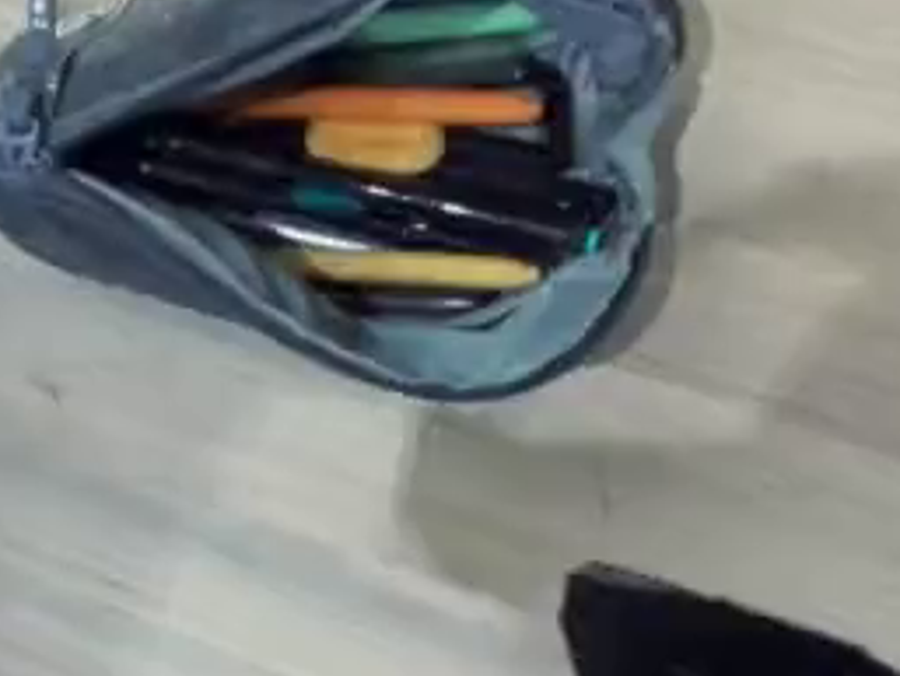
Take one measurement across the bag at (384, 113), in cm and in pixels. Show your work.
True size ~ 16.9 cm
Edges: (109, 11), (657, 215)
Size in pixels = sqrt((657 - 109)**2 + (215 - 11)**2) = 585 px
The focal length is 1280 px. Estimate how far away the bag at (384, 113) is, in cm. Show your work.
Depth = focal length * true size / size in pixels = 1280 * 16.9 / 585 = 37.0 cm
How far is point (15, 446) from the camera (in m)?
0.483
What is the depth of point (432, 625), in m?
0.451
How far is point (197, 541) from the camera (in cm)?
47.0
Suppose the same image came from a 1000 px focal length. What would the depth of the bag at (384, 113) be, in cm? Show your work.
Depth = focal length * true size / size in pixels = 1000 * 16.9 / 585 = 28.9 cm
